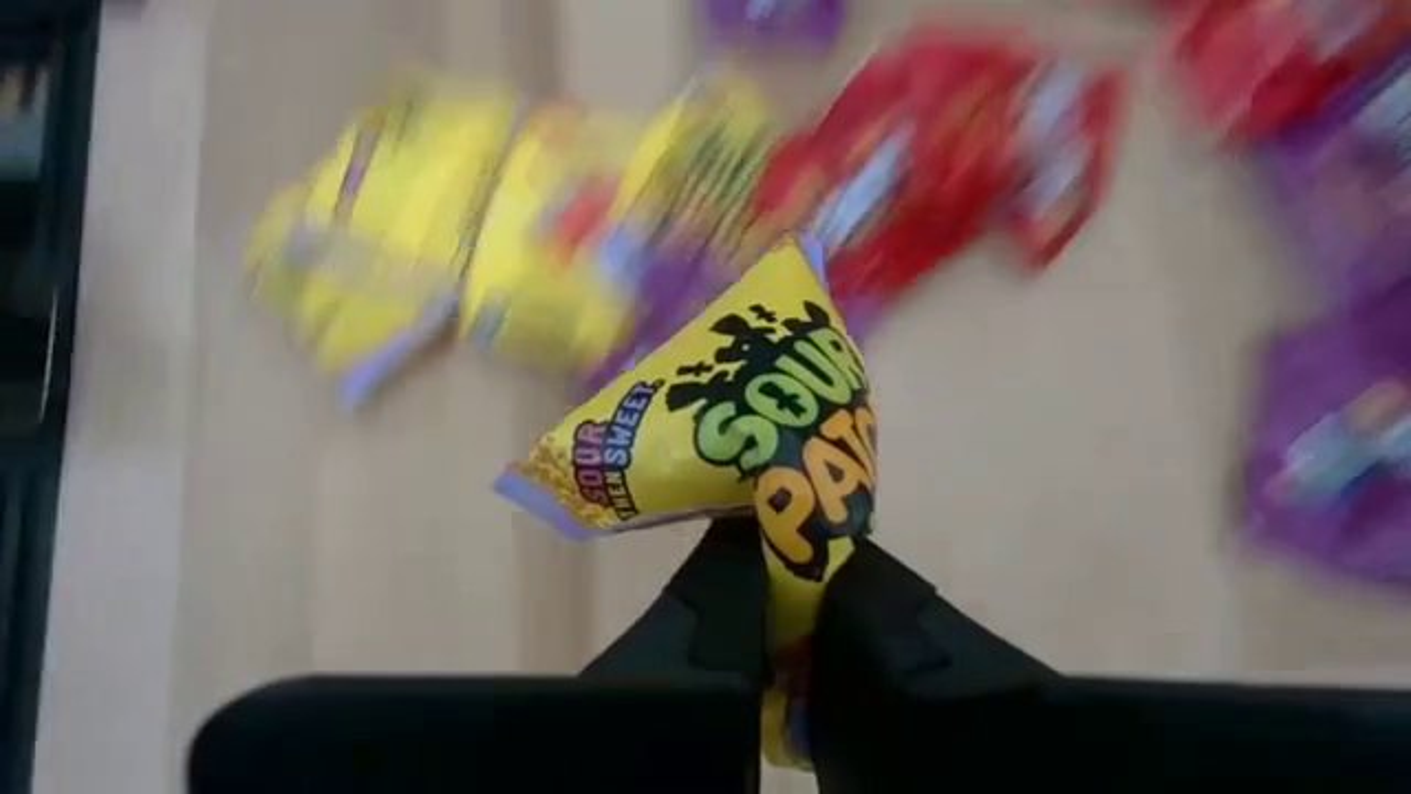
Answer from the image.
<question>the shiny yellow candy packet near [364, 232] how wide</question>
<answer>6.0 cm</answer>
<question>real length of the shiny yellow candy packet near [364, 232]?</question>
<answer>9.9 cm</answer>
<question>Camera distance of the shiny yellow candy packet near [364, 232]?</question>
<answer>22.8 cm</answer>
